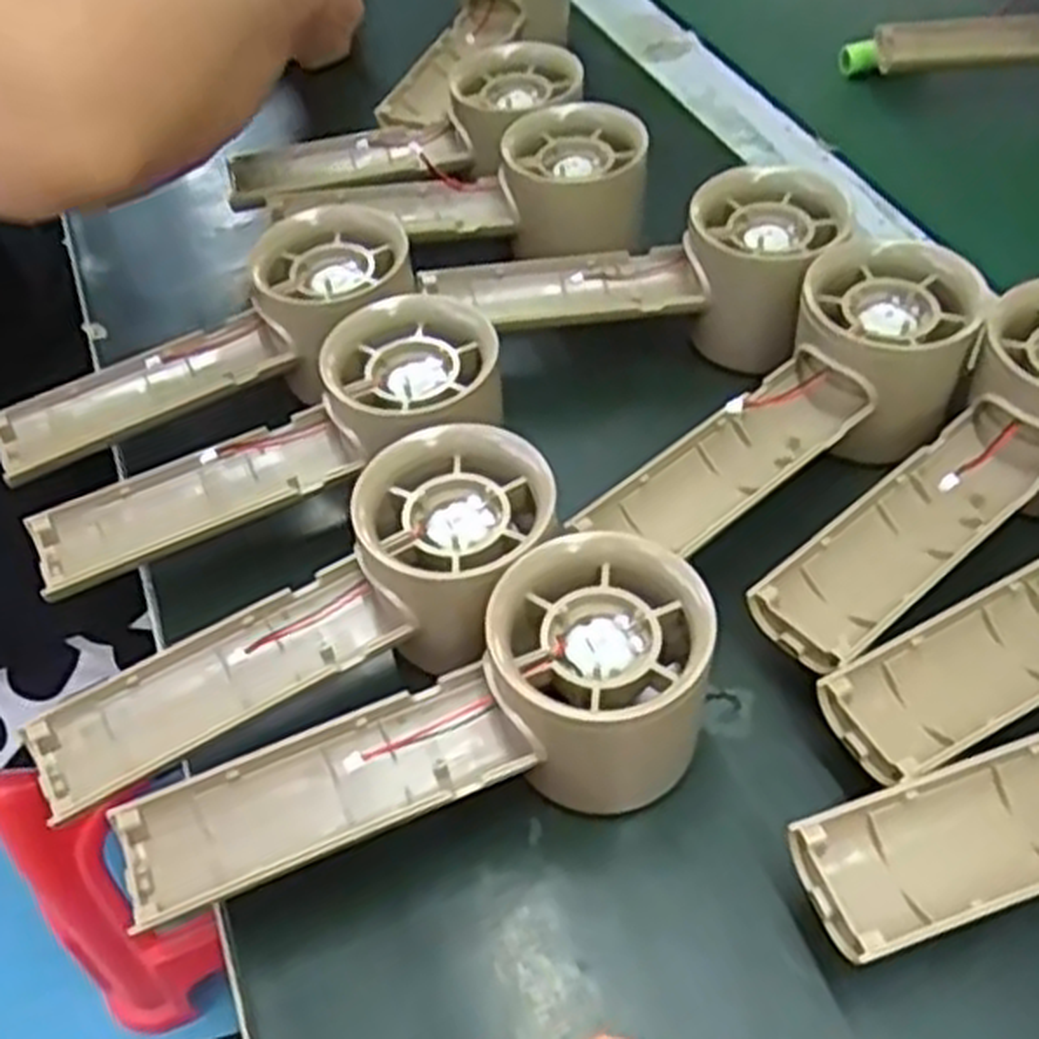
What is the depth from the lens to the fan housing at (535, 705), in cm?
27.2
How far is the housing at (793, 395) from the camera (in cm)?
33.8
